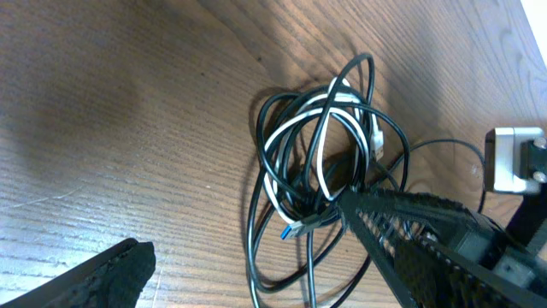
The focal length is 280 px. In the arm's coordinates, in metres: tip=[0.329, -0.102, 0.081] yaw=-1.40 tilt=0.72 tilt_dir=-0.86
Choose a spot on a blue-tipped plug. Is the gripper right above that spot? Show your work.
Blue-tipped plug: at (291, 231)
Where the gripper would land: (184, 197)
Error right in the image ~ 0.076 m
Error up in the image ~ -0.035 m
Image right, in the arm's axes = (cos(yaw), sin(yaw)) = (cos(-1.40), sin(-1.40)) = (0.170, -0.985)
Image up, in the arm's axes = (-sin(yaw), cos(yaw)) = (0.985, 0.170)
Move = error right * image right + error up * image up = 0.076 * (0.170, -0.985) + (-0.035) * (0.985, 0.170) = (-0.022, -0.081) m
New position = tip + move = (0.329, -0.102) + (-0.022, -0.081) = (0.307, -0.183) m
Length of the move = sqrt((-0.022)**2 + (-0.081)**2) = 0.084 m
Lined up (within 0.02 m)? 0.084 >= 0.02, so no
